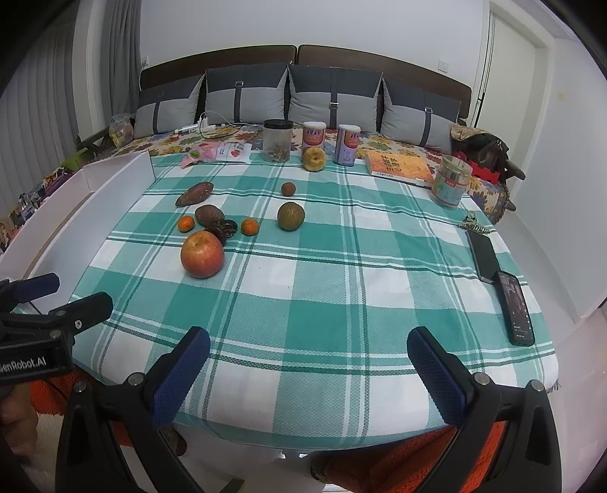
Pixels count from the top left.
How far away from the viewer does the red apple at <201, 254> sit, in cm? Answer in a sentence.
I'd estimate 29.7 centimetres.
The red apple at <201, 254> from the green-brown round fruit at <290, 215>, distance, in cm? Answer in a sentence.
They're about 16.4 centimetres apart.
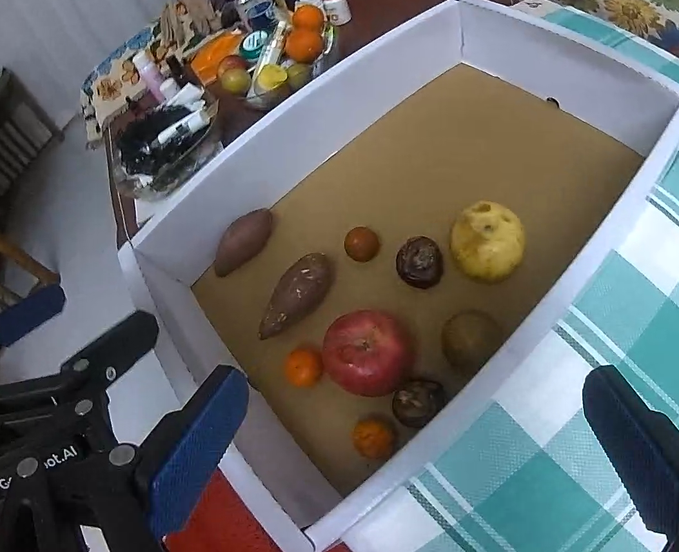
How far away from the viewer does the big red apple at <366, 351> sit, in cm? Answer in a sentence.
I'd estimate 28.0 centimetres.
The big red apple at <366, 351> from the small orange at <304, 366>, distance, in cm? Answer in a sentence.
They're about 6.5 centimetres apart.
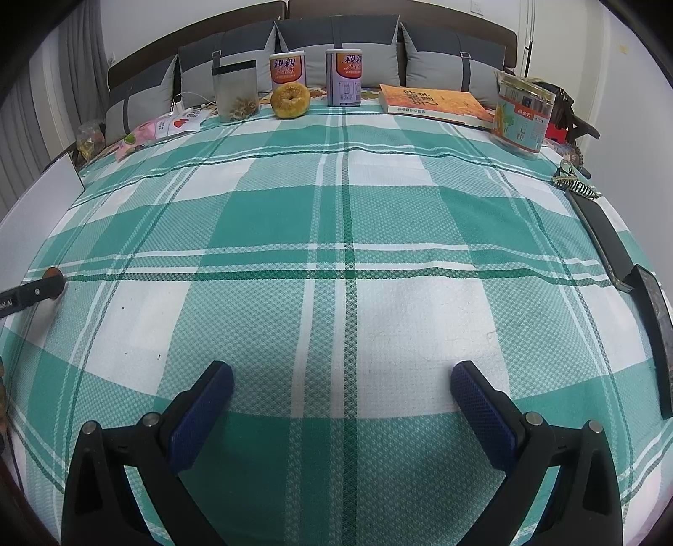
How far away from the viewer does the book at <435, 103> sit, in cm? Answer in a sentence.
I'd estimate 35.6 centimetres.
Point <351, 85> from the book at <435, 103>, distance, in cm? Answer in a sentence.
They're about 15.5 centimetres apart.
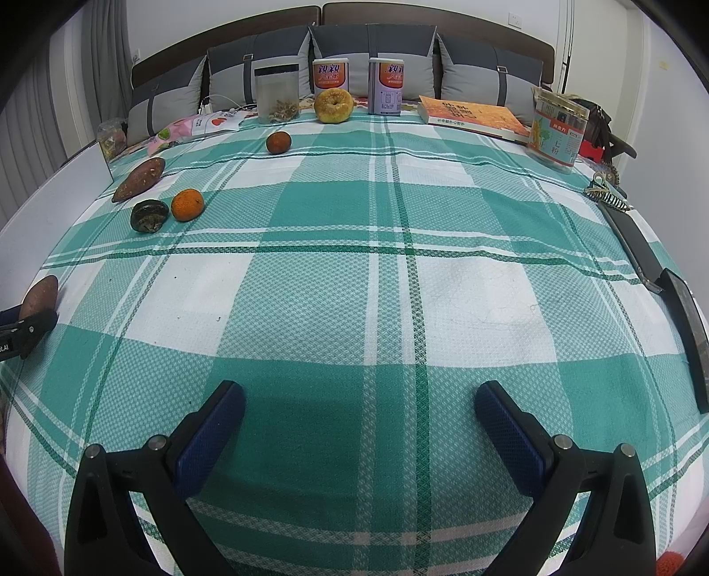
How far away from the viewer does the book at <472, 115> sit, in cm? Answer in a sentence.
I'd estimate 38.8 centimetres.
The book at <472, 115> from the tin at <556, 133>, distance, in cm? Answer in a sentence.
They're about 17.6 centimetres apart.
